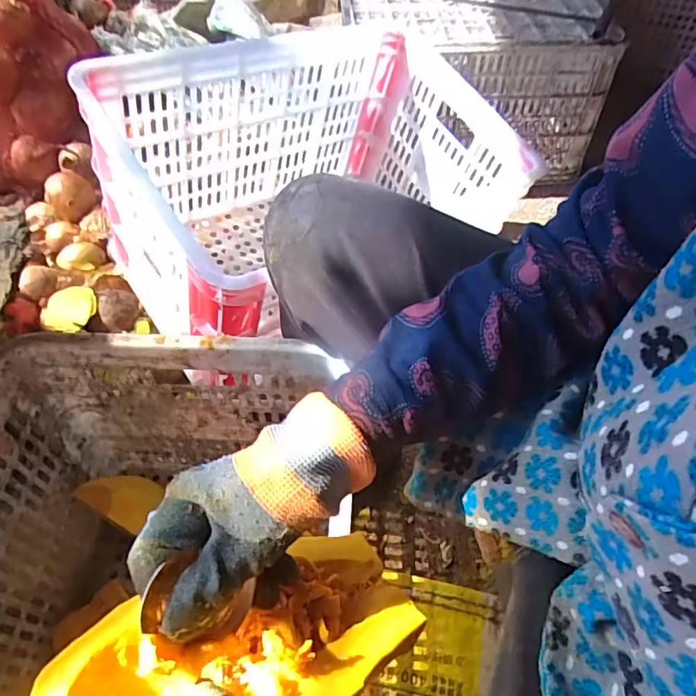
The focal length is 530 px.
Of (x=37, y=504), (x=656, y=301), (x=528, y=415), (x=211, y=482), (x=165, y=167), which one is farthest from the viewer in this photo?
(x=165, y=167)

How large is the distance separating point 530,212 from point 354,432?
1.00m

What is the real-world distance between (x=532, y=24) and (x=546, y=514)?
105.3 centimetres

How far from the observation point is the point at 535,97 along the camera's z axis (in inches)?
40.22

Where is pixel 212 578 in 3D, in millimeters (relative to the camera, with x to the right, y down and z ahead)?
(-68, 116, 265)

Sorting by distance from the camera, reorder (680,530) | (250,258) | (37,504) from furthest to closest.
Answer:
(250,258)
(37,504)
(680,530)

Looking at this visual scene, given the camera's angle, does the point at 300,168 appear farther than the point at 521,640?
Yes

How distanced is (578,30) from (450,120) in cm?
32.3

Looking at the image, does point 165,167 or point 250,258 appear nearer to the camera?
point 165,167

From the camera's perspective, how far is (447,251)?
39.7 cm

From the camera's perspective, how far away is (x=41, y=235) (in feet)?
3.30

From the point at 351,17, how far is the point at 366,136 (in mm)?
294

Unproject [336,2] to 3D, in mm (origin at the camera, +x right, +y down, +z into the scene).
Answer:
(-35, -1106, 1759)

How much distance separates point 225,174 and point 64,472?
519 millimetres

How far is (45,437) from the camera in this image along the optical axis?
592 mm

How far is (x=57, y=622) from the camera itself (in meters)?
0.60

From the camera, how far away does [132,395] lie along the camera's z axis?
607 mm

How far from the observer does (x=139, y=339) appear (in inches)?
21.07

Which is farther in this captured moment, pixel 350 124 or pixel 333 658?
pixel 350 124

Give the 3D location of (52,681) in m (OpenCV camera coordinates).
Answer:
(-0.146, 0.166, 0.263)

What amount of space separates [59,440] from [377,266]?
453mm

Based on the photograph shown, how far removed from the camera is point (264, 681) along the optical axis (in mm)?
271

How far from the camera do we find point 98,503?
55.9 cm
